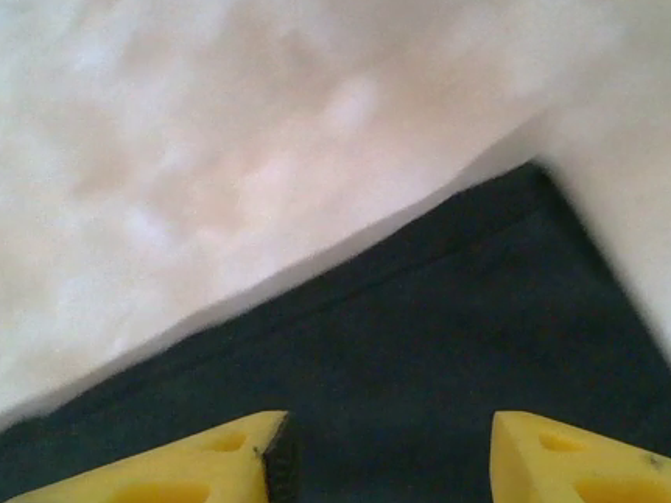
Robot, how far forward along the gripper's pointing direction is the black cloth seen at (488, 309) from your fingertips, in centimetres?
6.1 centimetres
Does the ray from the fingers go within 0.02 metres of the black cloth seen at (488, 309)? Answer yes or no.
no
